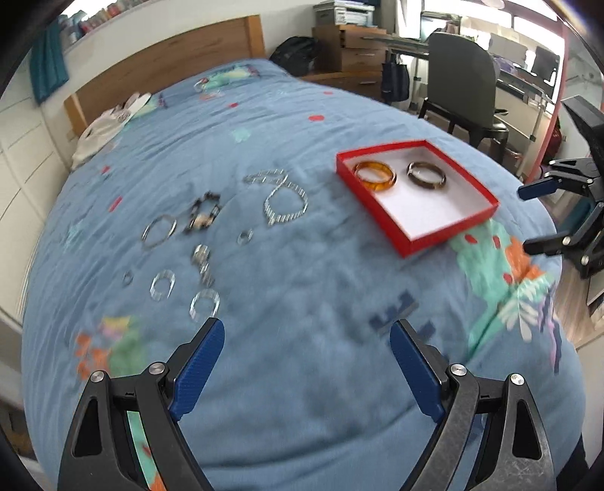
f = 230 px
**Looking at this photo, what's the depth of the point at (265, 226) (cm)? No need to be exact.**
The point at (265, 226) appears at a camera distance of 31cm.

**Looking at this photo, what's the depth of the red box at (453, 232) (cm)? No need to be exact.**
The red box at (453, 232) appears at a camera distance of 26cm.

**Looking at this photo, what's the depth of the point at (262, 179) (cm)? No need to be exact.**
The point at (262, 179) appears at a camera distance of 37cm.

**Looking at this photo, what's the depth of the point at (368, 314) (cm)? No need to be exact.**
The point at (368, 314) appears at a camera distance of 23cm.

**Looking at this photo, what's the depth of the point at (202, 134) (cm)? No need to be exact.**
The point at (202, 134) appears at a camera distance of 54cm.

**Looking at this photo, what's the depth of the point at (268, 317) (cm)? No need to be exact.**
The point at (268, 317) appears at a camera distance of 24cm.

